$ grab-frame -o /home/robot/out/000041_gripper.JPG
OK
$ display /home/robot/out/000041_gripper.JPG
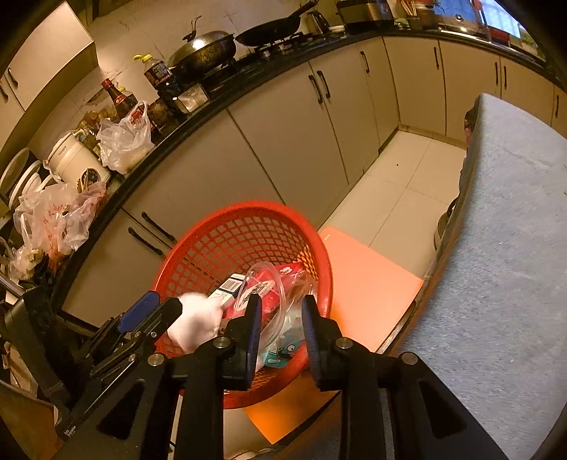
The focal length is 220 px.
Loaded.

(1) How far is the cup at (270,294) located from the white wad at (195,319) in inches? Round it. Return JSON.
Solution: {"value_in": 3}
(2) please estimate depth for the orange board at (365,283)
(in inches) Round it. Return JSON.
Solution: {"value_in": 12}
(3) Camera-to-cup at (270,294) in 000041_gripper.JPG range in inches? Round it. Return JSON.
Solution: {"value_in": 9}
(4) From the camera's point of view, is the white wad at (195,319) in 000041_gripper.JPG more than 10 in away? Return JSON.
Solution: {"value": false}
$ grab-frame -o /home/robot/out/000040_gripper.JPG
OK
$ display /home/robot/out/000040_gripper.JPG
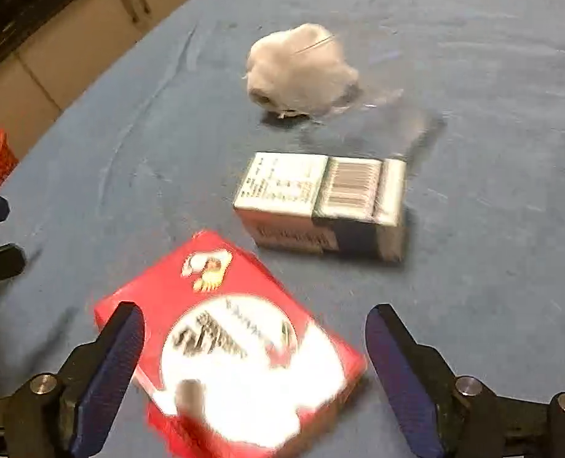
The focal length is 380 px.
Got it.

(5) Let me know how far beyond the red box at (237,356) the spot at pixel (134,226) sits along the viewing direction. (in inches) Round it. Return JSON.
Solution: {"value_in": 4}
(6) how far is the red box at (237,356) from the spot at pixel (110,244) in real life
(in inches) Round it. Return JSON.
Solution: {"value_in": 5}
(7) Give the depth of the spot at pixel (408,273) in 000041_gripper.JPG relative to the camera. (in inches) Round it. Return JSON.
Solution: {"value_in": 11}
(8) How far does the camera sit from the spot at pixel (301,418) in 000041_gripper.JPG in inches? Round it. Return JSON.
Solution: {"value_in": 9}
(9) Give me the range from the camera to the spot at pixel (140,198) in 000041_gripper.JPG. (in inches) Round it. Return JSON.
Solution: {"value_in": 19}
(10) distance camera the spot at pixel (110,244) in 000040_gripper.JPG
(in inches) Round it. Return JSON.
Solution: {"value_in": 9}
